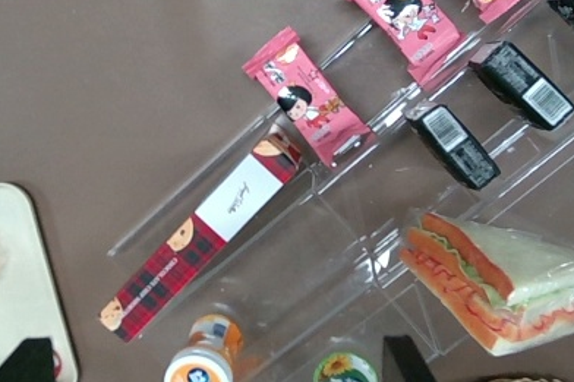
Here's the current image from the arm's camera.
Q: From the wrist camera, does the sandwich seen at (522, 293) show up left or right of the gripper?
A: right
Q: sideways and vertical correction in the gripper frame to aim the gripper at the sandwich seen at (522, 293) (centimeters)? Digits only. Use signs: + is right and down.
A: [16.2, 5.3]
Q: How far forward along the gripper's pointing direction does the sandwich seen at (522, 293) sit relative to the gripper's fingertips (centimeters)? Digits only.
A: 16.9
